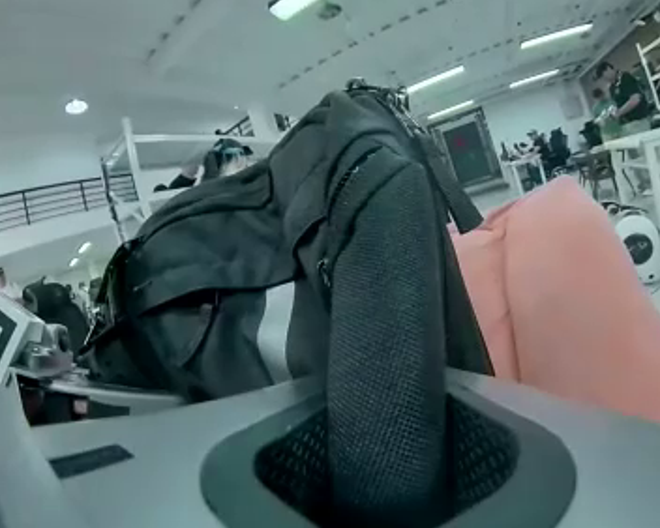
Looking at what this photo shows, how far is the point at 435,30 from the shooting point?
2.913 meters

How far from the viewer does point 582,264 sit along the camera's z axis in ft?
0.731

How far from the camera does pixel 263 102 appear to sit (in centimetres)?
393.0

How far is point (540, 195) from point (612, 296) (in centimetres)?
17.1

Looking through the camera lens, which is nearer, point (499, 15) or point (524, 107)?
point (499, 15)

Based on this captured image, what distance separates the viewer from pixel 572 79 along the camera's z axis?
11.469ft

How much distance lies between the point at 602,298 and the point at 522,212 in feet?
0.524

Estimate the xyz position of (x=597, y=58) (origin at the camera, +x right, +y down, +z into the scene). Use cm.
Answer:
(510.3, -406.6, 313.7)

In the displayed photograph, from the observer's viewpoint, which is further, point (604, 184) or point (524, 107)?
point (524, 107)

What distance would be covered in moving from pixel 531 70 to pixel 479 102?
126.9cm

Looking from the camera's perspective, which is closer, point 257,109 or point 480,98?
point 257,109

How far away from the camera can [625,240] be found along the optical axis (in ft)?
3.337

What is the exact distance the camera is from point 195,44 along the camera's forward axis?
2.095m

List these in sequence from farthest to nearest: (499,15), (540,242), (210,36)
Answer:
(499,15) → (210,36) → (540,242)

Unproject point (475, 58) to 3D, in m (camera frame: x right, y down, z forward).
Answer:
(2.529, -3.802, 3.949)

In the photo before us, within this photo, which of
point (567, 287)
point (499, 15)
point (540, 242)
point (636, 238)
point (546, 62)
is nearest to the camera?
point (567, 287)

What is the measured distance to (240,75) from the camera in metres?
3.123

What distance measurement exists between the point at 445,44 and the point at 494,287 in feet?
15.457

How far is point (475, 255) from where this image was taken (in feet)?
1.174

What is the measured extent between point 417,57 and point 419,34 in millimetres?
681

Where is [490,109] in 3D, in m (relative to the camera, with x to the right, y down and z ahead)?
(3.130, -3.126, 4.569)

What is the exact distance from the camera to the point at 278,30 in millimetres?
2436

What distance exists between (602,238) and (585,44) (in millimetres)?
6760
